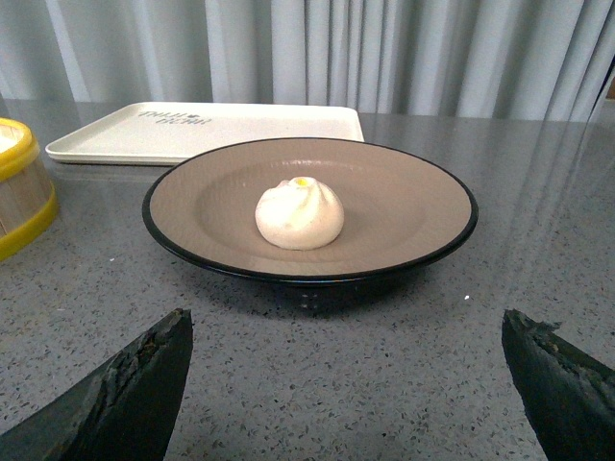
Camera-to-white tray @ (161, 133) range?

54.7 cm.

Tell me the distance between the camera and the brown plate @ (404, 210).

28.4 cm.

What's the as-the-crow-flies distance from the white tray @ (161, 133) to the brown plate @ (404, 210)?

40.5 cm.

